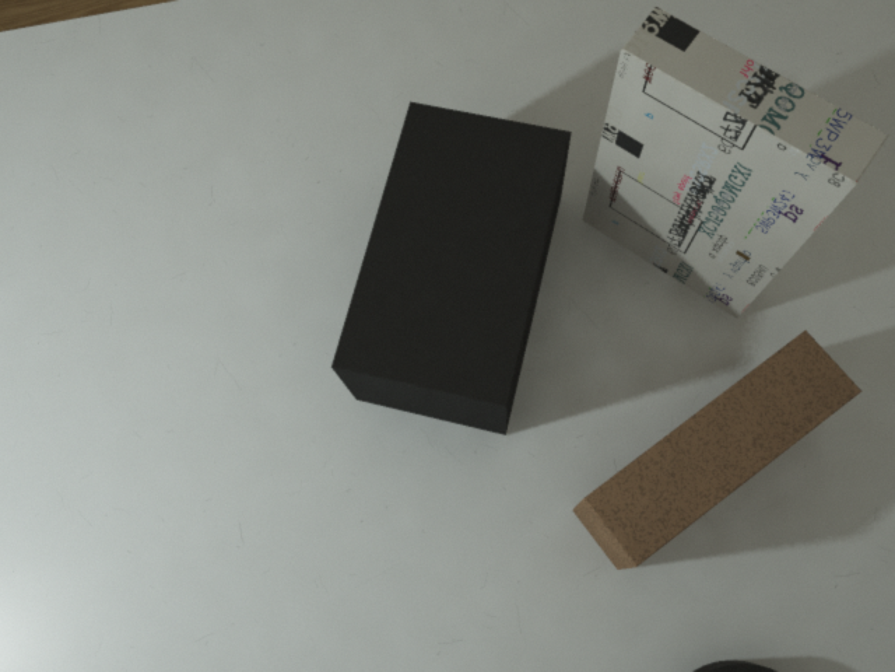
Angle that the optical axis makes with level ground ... 73 deg
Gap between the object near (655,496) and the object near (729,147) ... 0.035 m
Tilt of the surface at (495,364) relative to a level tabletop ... 0 deg
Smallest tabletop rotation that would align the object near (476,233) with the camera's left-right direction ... 76 deg
